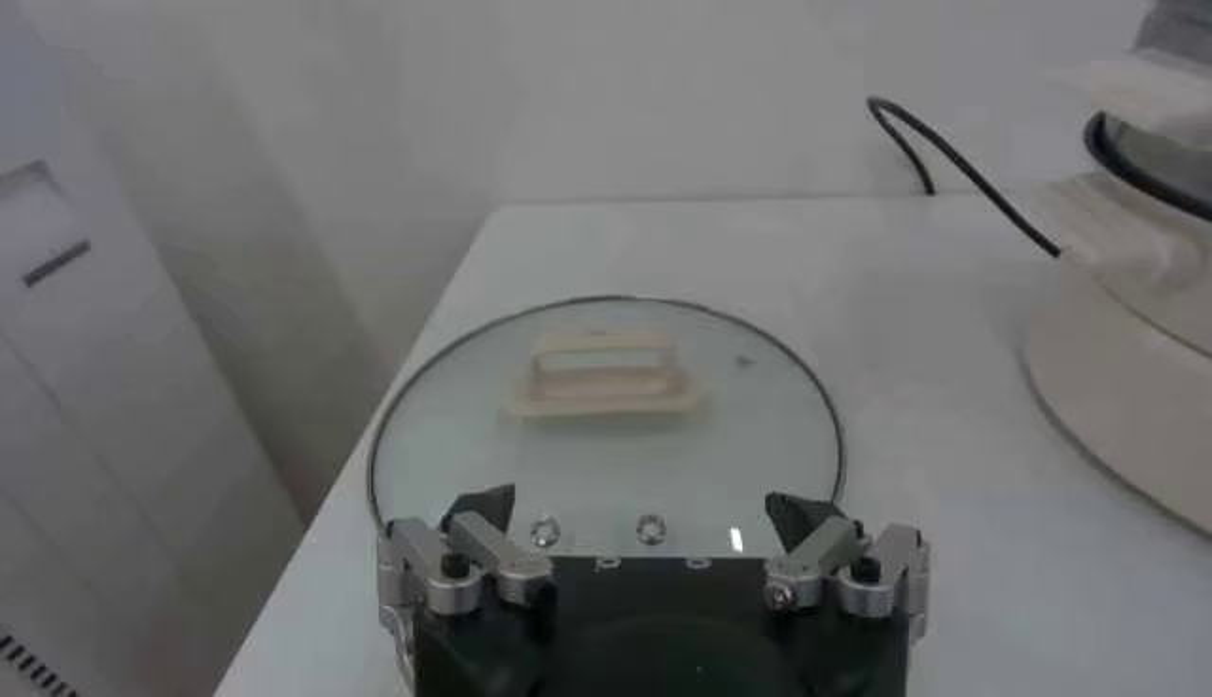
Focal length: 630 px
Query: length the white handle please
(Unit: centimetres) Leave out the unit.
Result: 9.3
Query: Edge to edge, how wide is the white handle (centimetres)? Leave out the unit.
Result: 4.8
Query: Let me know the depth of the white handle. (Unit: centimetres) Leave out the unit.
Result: 36.2
